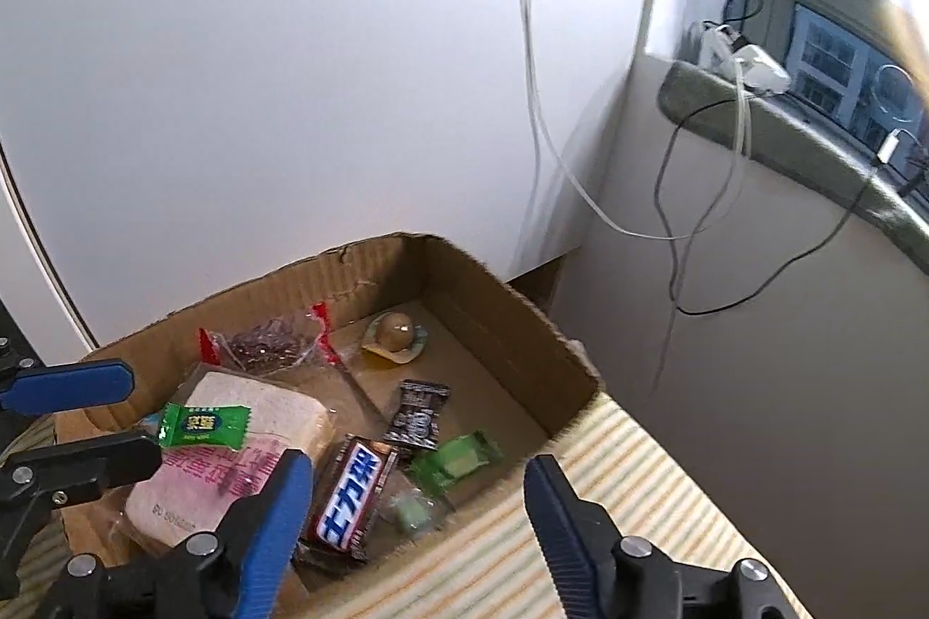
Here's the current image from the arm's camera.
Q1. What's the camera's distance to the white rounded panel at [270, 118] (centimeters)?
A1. 24

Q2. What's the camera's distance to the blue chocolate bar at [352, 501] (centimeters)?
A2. 20

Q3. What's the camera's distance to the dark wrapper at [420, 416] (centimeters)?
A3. 24

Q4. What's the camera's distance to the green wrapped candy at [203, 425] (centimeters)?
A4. 19

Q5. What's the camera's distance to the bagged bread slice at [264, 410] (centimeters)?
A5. 21

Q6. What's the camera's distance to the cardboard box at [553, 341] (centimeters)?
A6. 22

